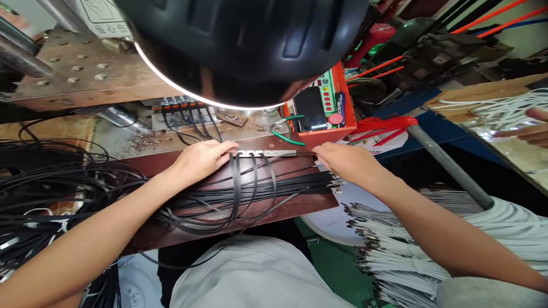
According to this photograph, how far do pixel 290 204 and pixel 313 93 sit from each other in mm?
382

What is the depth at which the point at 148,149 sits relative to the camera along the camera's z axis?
0.282 metres

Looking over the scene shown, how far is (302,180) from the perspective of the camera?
0.317 meters

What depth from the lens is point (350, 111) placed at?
1.502 ft

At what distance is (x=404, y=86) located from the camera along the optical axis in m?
0.625

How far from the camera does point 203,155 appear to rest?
20.2 cm

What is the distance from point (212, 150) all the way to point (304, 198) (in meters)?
0.218

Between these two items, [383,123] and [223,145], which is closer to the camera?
[223,145]

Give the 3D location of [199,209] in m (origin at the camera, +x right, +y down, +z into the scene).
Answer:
(-0.140, 0.139, 0.254)

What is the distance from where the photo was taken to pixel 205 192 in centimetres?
26.8

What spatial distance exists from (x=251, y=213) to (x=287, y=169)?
13.8cm

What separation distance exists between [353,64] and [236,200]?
2.013m

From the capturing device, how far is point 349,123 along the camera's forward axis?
47.6 cm

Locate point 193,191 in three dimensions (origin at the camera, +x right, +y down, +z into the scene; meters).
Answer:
(-0.158, 0.097, 0.263)

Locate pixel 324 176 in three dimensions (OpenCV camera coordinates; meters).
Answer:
(0.104, 0.063, 0.330)

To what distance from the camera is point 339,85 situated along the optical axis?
0.457m

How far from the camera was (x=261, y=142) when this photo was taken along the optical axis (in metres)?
0.341

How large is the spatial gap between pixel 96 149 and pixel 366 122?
2.349 ft

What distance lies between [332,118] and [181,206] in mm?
465
